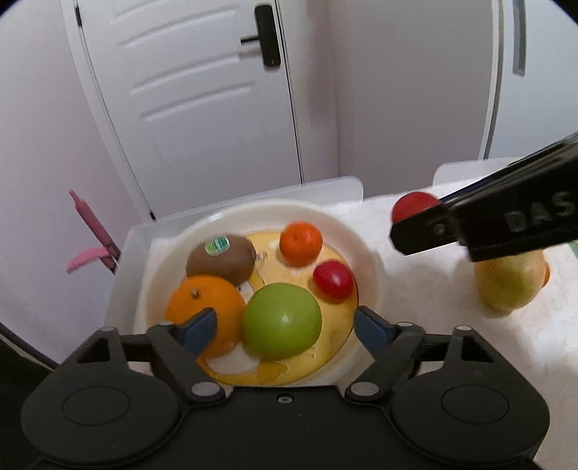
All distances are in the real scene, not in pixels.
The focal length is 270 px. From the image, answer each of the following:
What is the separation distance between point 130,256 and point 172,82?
2.972 ft

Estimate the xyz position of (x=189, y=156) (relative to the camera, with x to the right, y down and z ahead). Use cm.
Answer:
(-41.0, -40.0, 105.4)

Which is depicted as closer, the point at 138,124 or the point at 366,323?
the point at 366,323

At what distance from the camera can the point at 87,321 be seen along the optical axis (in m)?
0.65

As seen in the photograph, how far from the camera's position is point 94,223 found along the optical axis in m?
0.35

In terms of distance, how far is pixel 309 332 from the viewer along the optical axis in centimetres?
15.5

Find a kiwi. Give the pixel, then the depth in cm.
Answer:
(221, 260), 21.4 cm

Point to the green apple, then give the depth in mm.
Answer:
(282, 319), 152 mm

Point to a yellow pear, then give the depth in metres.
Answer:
(509,285), 0.151 metres

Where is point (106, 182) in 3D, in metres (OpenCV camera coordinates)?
(-0.729, -0.275, 0.896)

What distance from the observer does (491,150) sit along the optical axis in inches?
14.48

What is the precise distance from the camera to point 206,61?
798mm

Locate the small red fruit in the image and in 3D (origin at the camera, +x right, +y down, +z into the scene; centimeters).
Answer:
(332, 281), at (3.6, 2.4, 20.1)

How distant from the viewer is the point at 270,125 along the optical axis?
40.82 inches

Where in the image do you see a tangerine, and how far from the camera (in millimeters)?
(300, 243), 227 millimeters

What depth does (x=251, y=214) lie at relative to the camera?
273 mm

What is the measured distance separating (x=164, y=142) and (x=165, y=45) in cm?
41.7

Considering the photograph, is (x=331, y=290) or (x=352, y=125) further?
(x=352, y=125)

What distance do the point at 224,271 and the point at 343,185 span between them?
0.16 metres

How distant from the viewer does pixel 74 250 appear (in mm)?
653

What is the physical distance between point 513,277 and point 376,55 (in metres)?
0.71

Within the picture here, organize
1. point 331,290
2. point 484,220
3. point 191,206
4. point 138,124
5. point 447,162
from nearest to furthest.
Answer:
point 484,220 → point 331,290 → point 447,162 → point 138,124 → point 191,206

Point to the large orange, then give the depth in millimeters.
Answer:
(227, 308), 173 millimeters
